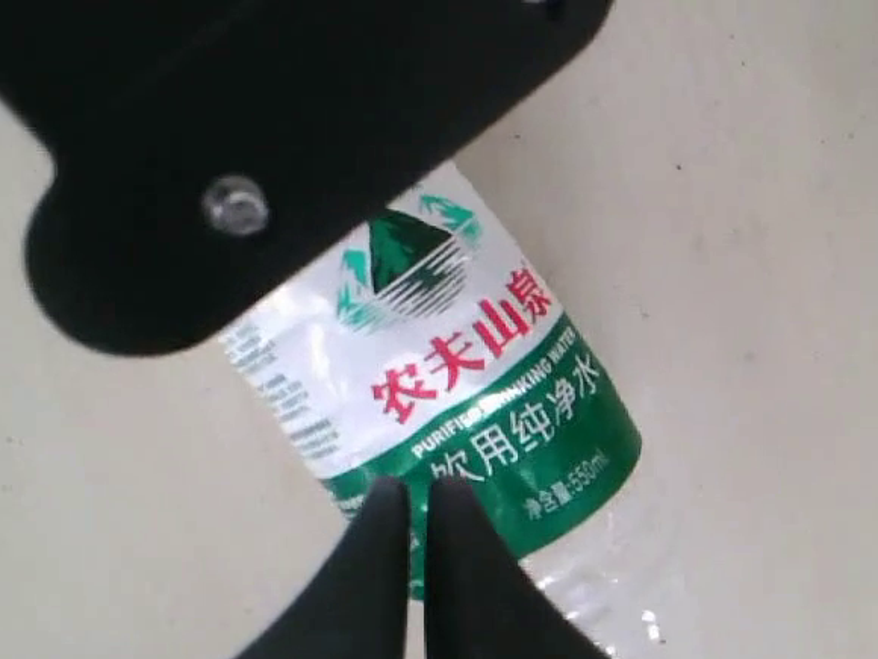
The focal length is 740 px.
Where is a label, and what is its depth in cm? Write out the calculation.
Position in the image: (418, 356)
Opposite edges: (324, 483), (559, 307)
Size in the image = sqrt((559 - 324)**2 + (483 - 307)**2) = 294 px
Real size ~ 7.2 cm
Depth = focal length * real size / size in the image = 740 * 7.2 / 294 = 18.1 cm
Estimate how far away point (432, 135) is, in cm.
9.1
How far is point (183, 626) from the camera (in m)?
0.232
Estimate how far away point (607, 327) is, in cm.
20.9
